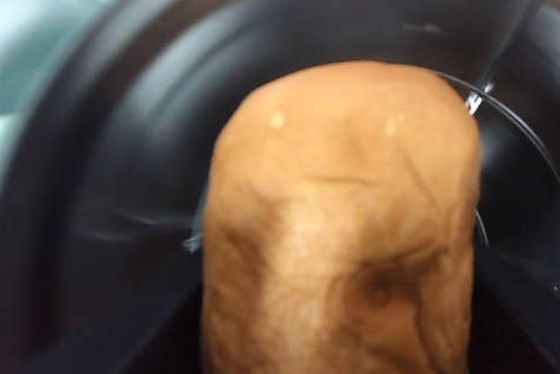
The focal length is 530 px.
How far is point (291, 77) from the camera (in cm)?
8.5
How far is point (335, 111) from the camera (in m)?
0.078
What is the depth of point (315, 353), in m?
0.070
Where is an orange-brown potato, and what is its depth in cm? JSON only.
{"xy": [342, 238], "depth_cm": 7.3}
